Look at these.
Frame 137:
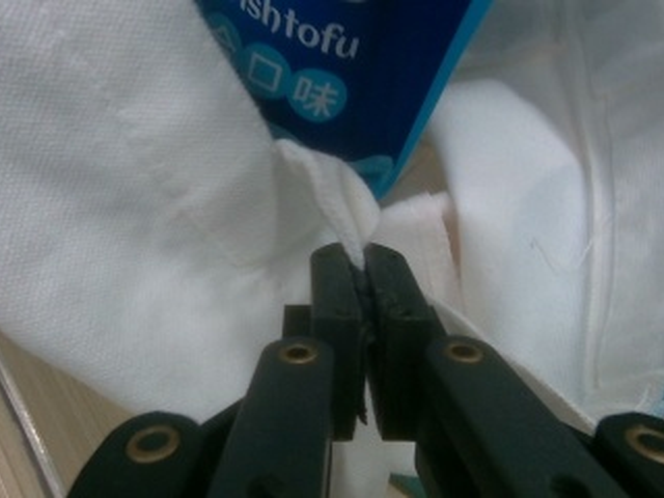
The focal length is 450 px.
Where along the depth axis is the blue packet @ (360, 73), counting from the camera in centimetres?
Depth: 11 centimeters.

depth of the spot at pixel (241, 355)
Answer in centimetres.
11 centimeters.

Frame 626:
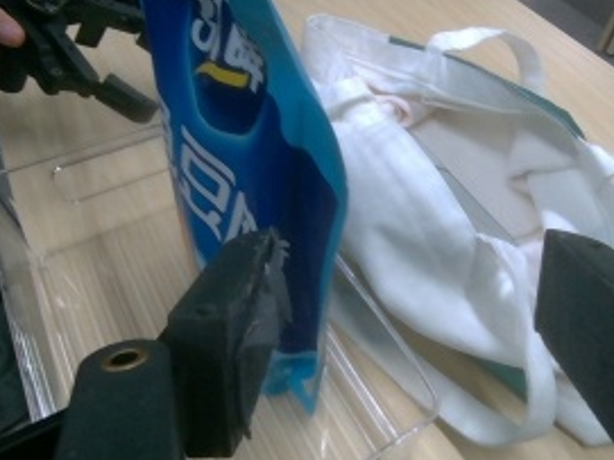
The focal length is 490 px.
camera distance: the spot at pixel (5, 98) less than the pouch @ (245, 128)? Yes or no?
no

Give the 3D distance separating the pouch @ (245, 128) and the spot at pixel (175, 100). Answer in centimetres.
It's about 5 centimeters.

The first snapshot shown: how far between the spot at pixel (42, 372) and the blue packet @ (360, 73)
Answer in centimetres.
roughly 15 centimeters

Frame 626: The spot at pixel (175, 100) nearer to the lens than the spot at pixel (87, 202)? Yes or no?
yes

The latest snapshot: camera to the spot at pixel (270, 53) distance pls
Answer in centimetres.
About 14 centimeters.

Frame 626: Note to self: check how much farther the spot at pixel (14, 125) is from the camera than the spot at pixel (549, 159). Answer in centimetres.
by 14 centimeters

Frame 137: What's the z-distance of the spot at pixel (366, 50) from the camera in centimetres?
Its depth is about 11 centimeters.

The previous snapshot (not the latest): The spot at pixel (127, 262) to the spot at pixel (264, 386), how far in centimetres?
Around 6 centimeters.

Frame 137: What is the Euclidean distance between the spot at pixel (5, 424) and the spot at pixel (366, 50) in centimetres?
Roughly 17 centimeters.

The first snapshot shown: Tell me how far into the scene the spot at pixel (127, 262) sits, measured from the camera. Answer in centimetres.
Close to 11 centimeters.

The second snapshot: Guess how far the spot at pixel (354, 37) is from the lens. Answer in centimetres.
Estimated at 43 centimeters.

